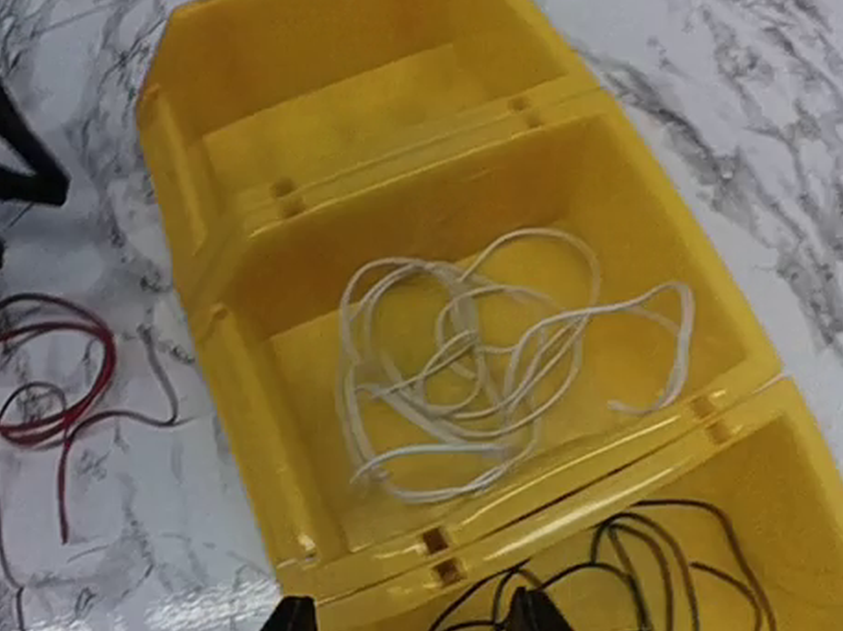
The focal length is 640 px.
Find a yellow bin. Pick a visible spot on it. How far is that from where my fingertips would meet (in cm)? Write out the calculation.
Where the fingertips would meet: pixel (415, 624), depth ≈ 9.4 cm
Yellow bin: pixel (369, 103), depth ≈ 31.2 cm
Forward = object depth − fingertip depth = 31.2 − 9.4 = 21.8 cm
Right of the fingertips ≈ -2.1 cm
Down from the fingertips ≈ -15.3 cm
Total distance = √(forward² + right² + down²) = √(21.8² + (-2.1)² + (-15.3)²) = 26.7 cm
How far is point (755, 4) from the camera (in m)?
0.348
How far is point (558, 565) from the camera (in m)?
0.226
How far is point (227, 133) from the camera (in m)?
0.310
